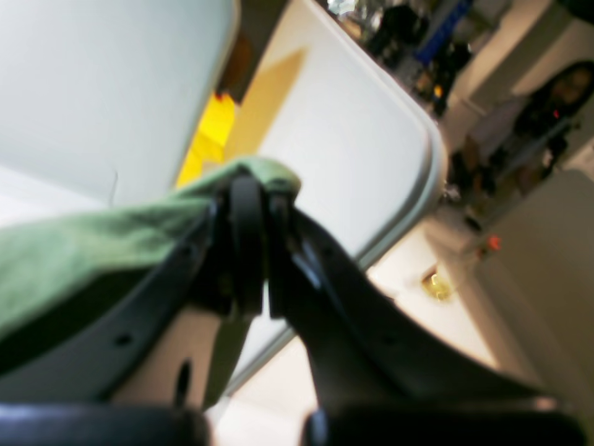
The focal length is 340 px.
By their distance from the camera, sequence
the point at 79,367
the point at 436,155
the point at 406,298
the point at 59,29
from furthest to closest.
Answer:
the point at 406,298 → the point at 59,29 → the point at 436,155 → the point at 79,367

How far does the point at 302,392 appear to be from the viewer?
592 mm

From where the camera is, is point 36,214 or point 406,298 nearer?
point 36,214

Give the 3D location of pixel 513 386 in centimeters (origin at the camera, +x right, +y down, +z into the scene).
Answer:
(3.2, 2.4, 5.4)

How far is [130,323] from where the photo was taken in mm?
60

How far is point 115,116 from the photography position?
22.28 inches

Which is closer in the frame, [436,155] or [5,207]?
[436,155]

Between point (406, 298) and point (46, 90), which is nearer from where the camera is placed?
point (46, 90)

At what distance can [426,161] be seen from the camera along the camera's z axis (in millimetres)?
286

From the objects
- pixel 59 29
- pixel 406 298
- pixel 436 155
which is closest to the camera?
pixel 436 155

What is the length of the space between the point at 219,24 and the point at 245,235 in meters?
0.543

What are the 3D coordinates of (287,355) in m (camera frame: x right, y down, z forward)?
(-0.020, 0.246, 0.632)

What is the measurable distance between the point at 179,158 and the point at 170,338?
621 mm

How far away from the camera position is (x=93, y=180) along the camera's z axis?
2.057ft

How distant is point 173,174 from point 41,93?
253mm

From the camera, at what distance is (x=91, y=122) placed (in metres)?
0.564

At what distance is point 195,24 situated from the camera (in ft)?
1.686

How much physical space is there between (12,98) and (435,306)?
3.799 feet

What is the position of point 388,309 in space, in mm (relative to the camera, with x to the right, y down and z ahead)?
(17, 17, 67)

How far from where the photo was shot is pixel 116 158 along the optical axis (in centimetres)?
60.8

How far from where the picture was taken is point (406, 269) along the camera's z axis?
3.789ft

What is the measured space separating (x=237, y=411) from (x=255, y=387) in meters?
0.054

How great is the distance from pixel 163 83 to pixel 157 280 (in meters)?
0.574
